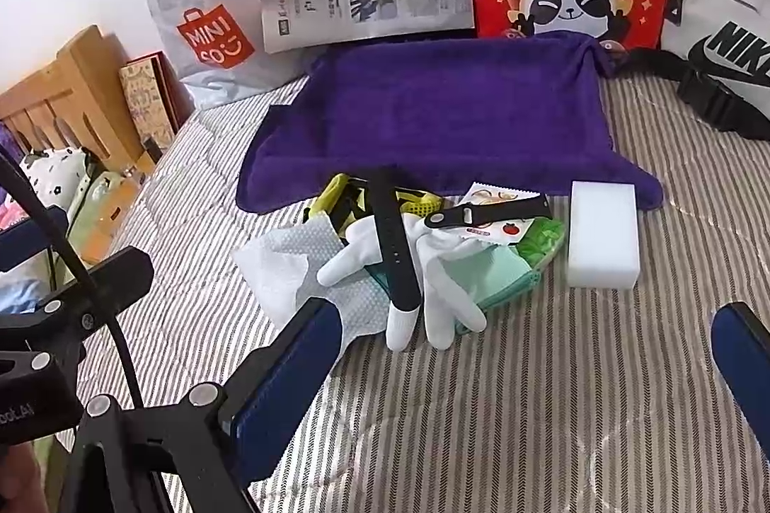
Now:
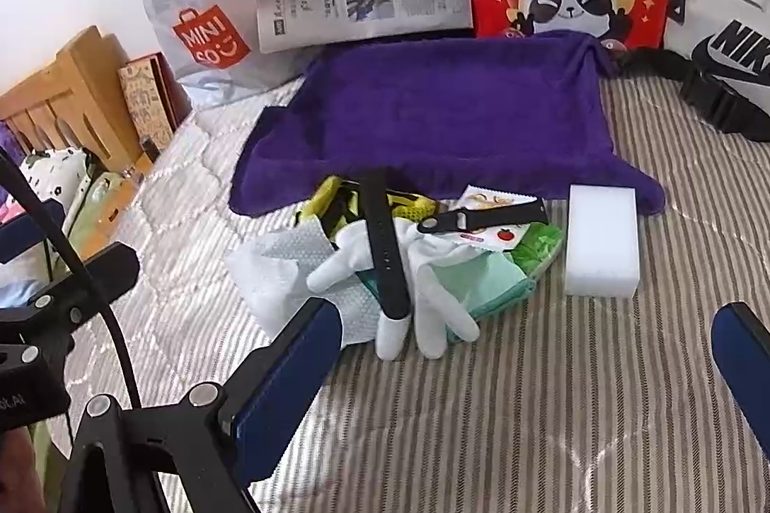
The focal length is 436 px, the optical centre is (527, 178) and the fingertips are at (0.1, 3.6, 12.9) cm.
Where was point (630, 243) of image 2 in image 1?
[630, 237]
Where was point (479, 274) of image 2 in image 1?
[485, 267]
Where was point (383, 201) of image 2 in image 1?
[391, 197]
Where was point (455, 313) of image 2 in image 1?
[463, 304]
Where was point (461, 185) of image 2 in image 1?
[466, 182]
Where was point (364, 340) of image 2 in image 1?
[374, 332]
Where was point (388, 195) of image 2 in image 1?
[395, 192]
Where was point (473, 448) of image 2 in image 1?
[481, 436]
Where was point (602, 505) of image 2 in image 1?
[607, 489]
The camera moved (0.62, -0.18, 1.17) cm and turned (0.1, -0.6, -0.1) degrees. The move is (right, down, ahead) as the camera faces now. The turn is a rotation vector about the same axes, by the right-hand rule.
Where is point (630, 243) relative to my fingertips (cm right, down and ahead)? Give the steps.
Same point in image 1: (630, 237)
Lens distortion: small
With the camera's turn undone = (630, 237) rotated by (-0.1, 0.6, 0.1) degrees = (635, 238)
Disparity in x = 635 − 630 = 5 px, too small to triangulate
Depth ≈ 29.4 cm
Right of the camera ≈ 7.1 cm
Down from the camera ≈ 4.5 cm
Offset = (right, down, depth) − fingertips = (7.1, 4.5, 29.4) − (0.1, 3.6, 12.9) = (7.0, 0.9, 16.5) cm
Between the fingers? no
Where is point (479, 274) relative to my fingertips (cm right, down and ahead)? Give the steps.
Same point in image 1: (485, 267)
Lens distortion: too large to triangulate
Depth ≈ 28.2 cm
Right of the camera ≈ -3.2 cm
Down from the camera ≈ 6.4 cm
Offset = (right, down, depth) − fingertips = (-3.2, 6.4, 28.2) − (0.1, 3.6, 12.9) = (-3.3, 2.8, 15.3) cm
Between the fingers? no
